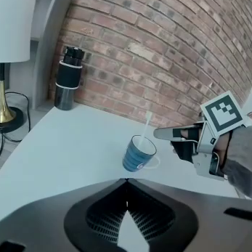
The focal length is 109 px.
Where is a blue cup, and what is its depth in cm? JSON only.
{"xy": [138, 154], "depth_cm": 26.5}
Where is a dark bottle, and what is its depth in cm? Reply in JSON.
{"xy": [67, 78], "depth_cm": 35.0}
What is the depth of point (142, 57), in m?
0.452
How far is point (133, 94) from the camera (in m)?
0.545
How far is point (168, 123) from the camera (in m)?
0.678
